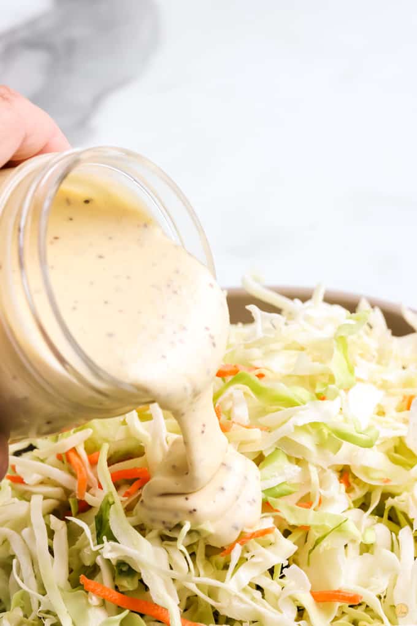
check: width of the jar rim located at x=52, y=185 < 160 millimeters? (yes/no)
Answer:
yes
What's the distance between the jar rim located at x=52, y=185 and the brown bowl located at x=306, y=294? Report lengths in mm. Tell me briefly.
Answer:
Around 236 millimeters.
